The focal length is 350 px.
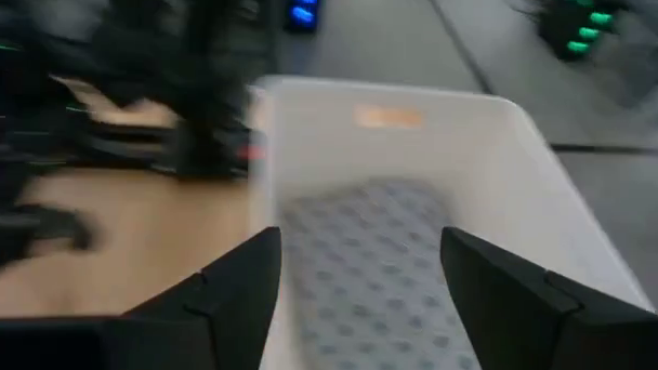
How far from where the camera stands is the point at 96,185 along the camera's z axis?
0.474 m

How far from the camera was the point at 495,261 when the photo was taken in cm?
8.0

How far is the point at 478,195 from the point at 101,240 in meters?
0.479

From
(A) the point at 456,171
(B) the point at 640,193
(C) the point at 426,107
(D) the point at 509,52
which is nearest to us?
(C) the point at 426,107

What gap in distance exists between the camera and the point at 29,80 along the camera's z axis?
0.270 metres

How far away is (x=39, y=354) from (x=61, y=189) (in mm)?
533

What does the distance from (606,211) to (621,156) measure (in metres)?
0.577

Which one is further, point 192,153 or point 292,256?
point 192,153

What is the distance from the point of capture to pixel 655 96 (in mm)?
2679

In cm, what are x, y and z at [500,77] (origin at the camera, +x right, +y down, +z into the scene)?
(118.5, -74.3, 239.7)

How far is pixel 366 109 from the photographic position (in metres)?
0.390

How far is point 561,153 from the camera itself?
2073 millimetres

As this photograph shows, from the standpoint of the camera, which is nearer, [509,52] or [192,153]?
[192,153]

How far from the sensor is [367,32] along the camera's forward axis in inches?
94.04

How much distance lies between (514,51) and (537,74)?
10.90 inches

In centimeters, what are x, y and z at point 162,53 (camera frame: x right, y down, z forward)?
(-17.2, -13.6, 36.3)

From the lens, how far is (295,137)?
39.7 centimetres
